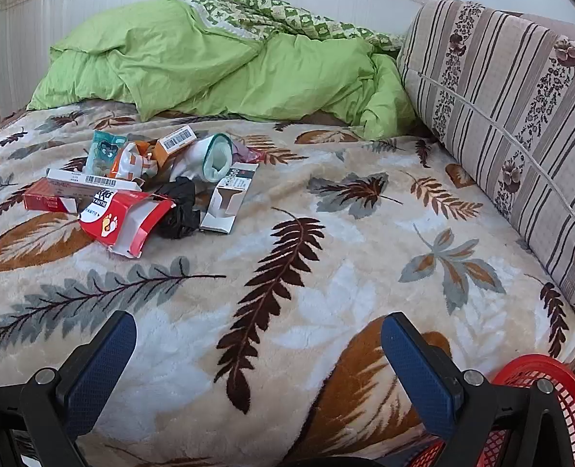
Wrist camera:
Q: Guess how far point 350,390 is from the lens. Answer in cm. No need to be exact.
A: about 20 centimeters
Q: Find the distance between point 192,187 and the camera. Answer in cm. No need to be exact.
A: about 32 centimeters
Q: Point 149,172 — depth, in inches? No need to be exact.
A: about 13 inches
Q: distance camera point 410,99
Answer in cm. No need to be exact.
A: about 69 centimeters
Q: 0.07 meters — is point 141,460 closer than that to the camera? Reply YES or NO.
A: NO
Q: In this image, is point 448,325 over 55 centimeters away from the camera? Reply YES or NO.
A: NO
